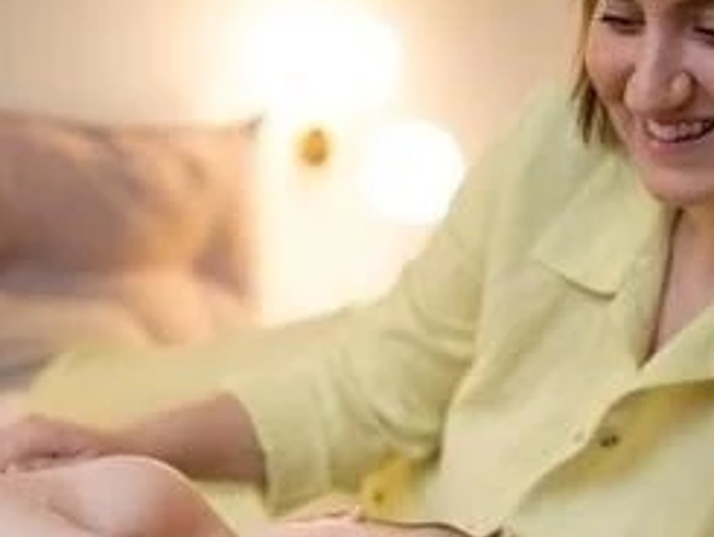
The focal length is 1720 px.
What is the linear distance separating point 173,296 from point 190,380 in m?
0.78

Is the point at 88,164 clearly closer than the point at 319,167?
Yes

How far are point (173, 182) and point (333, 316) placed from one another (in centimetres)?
61

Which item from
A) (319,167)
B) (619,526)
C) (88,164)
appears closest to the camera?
(619,526)

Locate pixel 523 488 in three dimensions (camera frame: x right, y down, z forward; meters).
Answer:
(0.13, 0.17, 1.29)

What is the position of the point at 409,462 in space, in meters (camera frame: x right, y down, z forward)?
(0.05, 0.17, 1.53)

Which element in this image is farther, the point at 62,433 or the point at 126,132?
the point at 126,132

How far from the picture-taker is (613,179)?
1395 millimetres

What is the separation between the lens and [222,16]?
3.13 m

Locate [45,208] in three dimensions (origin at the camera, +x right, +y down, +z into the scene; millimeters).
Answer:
(-461, -88, 2545)

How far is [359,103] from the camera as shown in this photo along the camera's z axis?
329cm

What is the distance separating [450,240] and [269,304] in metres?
1.69

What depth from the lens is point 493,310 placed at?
4.61 ft

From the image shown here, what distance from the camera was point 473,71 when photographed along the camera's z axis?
3482 millimetres

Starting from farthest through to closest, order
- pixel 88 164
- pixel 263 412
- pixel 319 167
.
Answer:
1. pixel 319 167
2. pixel 88 164
3. pixel 263 412

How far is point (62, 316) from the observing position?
2.37 meters

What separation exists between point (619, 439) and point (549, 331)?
14cm

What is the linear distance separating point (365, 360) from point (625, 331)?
0.30 meters

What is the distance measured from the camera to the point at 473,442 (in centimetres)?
139

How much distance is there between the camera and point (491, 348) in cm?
140

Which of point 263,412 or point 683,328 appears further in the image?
point 263,412

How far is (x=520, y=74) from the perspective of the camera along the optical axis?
11.6 feet

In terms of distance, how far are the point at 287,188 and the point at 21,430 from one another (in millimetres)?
1933
